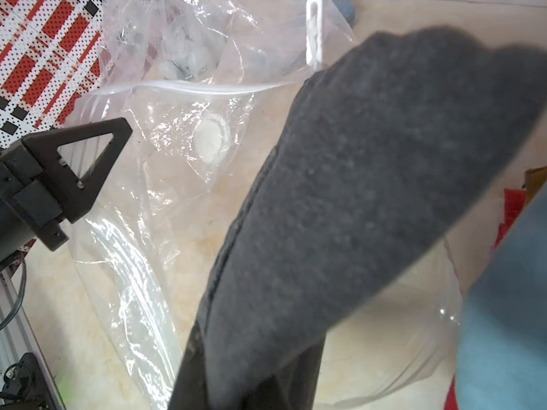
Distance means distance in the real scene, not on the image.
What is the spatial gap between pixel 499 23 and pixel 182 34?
0.442 meters

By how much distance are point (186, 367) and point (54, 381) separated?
52.1cm

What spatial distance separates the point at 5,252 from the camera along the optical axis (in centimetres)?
19.0

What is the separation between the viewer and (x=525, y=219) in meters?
0.168

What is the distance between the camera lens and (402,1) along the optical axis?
42.8 centimetres

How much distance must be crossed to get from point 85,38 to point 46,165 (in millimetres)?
461

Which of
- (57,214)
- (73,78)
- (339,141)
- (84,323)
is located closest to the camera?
(339,141)

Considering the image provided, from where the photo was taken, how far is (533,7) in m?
0.368

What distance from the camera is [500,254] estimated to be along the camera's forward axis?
174mm

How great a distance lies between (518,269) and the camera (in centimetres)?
16.9

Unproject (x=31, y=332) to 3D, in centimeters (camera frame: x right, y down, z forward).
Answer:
(-42.1, 20.7, 47.4)

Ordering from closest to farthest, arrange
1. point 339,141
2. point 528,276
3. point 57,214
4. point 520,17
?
point 339,141, point 528,276, point 57,214, point 520,17

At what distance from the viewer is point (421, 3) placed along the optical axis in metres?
0.417

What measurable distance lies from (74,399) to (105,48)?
1.895 ft

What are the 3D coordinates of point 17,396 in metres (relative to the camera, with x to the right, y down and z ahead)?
(-0.384, 0.268, 0.412)

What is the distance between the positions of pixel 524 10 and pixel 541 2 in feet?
0.087

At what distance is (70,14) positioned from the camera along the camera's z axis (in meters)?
0.468

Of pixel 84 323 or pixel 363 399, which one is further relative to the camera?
pixel 84 323

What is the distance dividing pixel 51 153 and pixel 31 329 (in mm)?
449

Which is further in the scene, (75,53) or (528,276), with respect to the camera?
(75,53)

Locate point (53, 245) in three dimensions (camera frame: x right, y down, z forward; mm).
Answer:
(-154, 27, 189)

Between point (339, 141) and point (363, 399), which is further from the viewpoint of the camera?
point (363, 399)

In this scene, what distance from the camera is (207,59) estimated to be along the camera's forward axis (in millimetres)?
478
